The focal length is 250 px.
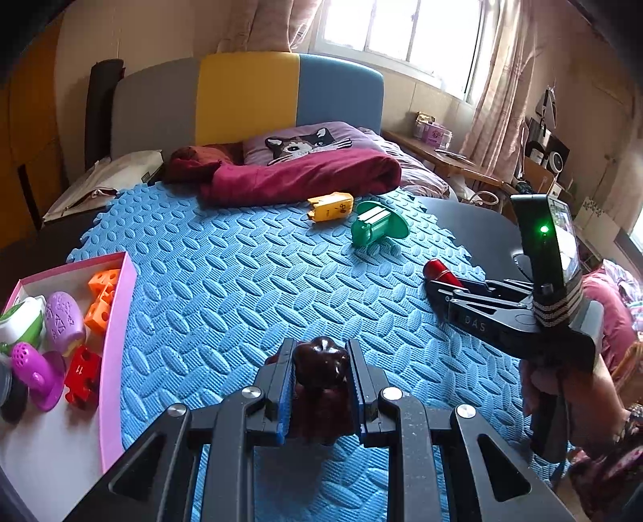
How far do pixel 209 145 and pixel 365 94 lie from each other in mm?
648

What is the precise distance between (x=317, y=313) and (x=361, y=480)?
13.3 cm

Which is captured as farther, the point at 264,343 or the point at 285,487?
the point at 264,343

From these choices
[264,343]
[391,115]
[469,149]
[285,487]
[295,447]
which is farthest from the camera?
[469,149]

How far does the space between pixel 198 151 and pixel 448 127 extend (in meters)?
1.527

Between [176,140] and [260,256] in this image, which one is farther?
[176,140]

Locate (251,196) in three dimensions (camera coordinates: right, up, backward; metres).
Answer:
(-0.089, 0.111, -0.305)

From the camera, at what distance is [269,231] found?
0.904 ft

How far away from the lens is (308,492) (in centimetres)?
10.4

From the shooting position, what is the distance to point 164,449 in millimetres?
45

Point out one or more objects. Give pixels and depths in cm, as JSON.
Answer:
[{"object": "pink box", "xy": [117, 321], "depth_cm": 13.7}, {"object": "dark brown toy", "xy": [322, 382], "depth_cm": 10.1}]

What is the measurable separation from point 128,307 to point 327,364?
181 millimetres

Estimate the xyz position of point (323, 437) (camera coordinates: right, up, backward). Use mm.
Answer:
(2, -75, -101)

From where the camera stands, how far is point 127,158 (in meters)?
0.494

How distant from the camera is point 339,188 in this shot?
34.5 cm

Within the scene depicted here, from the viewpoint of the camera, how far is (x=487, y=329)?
132 millimetres

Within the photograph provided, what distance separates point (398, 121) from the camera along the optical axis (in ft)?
3.769

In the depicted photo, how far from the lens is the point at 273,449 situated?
121 millimetres
